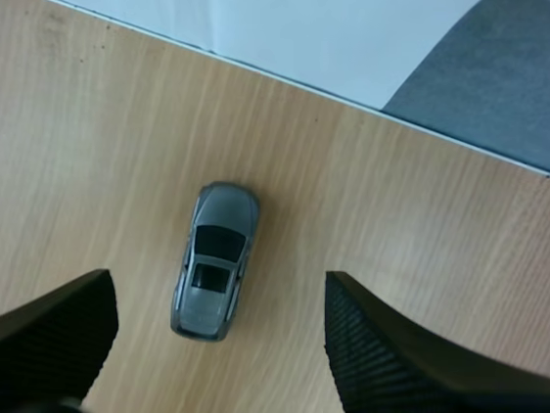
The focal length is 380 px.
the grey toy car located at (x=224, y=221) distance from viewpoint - 0.152 m.
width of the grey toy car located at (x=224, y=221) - 0.025 m.
